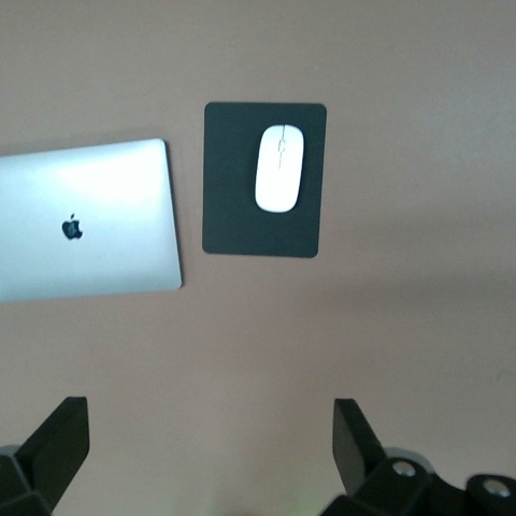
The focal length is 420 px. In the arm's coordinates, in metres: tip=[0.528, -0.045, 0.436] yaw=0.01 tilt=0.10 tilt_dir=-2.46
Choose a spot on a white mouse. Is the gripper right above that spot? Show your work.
White mouse: at (282, 145)
Where the gripper would land: (254, 259)
Offset right in the picture ≈ 0.040 m
Offset up in the picture ≈ 0.155 m
Picture right, in the arm's axes = (cos(yaw), sin(yaw)) = (cos(0.01), sin(0.01)) = (1.000, 0.010)
Picture up, in the arm's axes = (-sin(yaw), cos(yaw)) = (-0.010, 1.000)
Move = offset right × picture right + offset up × picture up = 0.040 × (1.000, 0.010) + 0.155 × (-0.010, 1.000) = (0.038, 0.155) m
New position = tip + move = (0.528, -0.045) + (0.038, 0.155) = (0.566, 0.110) m
Length of the move = √(0.038² + 0.155²) = 0.160 m
Lined up (within 0.02 m)? 0.160 ≥ 0.02, so no
